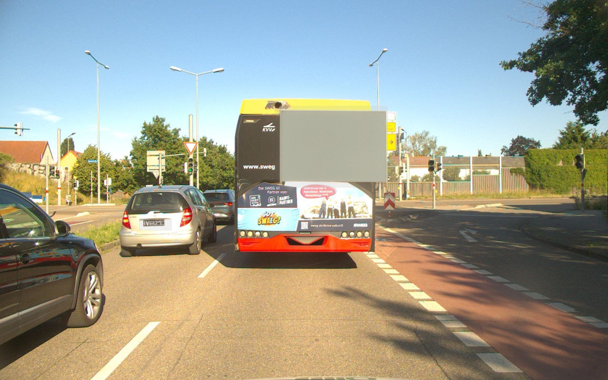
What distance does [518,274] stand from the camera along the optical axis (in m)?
9.38

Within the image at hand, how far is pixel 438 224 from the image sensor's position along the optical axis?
21055 millimetres

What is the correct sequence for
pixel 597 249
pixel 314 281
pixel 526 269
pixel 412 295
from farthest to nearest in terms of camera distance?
pixel 597 249 > pixel 526 269 > pixel 314 281 > pixel 412 295

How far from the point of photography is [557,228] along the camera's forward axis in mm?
17490

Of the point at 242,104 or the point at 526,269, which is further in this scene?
the point at 526,269

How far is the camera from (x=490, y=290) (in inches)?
307

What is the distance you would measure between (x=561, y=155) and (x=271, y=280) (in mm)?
67190

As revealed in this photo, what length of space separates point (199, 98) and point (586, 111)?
2354 cm

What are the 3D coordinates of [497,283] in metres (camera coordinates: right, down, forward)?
(3.08, 1.51, 8.36)

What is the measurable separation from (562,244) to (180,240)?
996 cm

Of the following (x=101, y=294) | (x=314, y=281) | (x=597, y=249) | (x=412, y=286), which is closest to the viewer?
(x=101, y=294)

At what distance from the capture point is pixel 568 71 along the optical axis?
1458cm

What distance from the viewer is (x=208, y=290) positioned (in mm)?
7643

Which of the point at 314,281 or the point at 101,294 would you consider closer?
the point at 101,294

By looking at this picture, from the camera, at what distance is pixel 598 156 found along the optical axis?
6701 cm

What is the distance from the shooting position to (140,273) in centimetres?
946

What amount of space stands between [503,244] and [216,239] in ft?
26.5

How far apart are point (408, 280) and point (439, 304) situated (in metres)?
1.62

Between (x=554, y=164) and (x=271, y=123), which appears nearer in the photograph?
(x=271, y=123)

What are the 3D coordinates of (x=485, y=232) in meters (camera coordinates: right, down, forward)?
(6.15, 1.53, 17.82)

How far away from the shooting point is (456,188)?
214 feet

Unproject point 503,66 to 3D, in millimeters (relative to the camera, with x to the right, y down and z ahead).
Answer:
(5531, -3277, 14542)

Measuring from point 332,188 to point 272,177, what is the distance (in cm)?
108
